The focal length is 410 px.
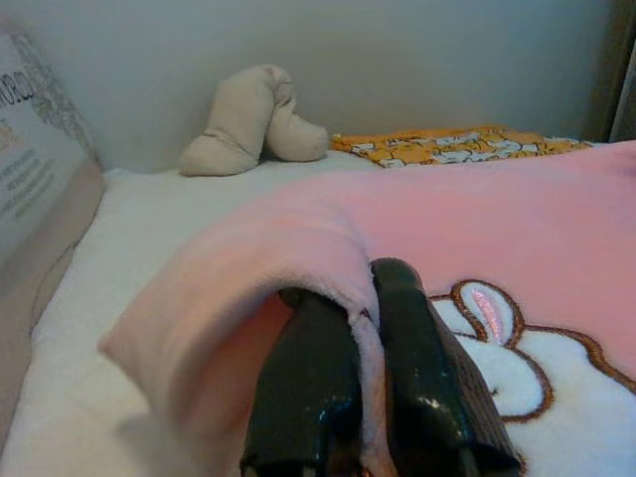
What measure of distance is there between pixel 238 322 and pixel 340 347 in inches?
1.08

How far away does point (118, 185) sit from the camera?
1.09 m

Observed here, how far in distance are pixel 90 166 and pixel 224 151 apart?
0.35m

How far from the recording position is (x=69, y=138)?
3.259ft

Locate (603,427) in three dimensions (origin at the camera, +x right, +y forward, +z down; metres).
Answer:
(0.058, 0.083, 0.039)

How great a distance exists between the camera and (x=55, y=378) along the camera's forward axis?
1.443ft

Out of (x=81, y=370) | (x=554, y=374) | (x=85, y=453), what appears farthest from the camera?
(x=81, y=370)

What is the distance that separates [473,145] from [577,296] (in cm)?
140.0

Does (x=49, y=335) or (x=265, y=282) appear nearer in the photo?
(x=265, y=282)

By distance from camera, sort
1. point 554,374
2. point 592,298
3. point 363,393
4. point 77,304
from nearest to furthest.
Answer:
point 363,393 → point 554,374 → point 592,298 → point 77,304

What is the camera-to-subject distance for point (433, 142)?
4.732ft

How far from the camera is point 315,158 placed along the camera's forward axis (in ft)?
4.27

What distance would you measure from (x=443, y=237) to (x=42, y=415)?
0.44 m

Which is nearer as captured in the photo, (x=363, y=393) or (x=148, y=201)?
(x=363, y=393)

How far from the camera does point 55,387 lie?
0.43 metres

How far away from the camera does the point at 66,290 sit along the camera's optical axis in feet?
1.99

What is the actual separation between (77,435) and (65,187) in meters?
0.64

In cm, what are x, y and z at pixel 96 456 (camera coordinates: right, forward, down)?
(-19.7, 35.2, 19.3)

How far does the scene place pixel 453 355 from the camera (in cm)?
6.4

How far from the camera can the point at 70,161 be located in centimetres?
93.7

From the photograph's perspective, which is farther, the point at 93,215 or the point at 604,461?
the point at 93,215

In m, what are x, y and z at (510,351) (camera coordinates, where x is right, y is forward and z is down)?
(0.047, 0.100, 0.028)

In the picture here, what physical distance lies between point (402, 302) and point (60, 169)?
98.7 centimetres
